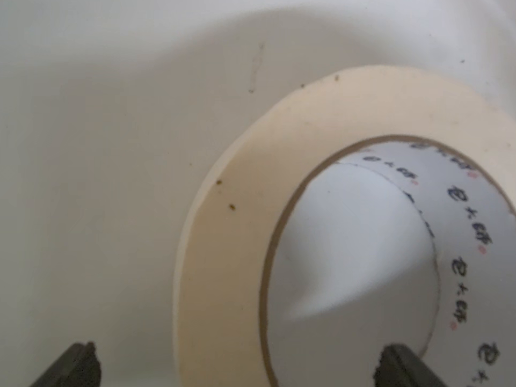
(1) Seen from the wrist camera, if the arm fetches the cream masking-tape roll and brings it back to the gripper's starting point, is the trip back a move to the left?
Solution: yes
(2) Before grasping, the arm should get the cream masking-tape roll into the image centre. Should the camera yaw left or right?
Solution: right
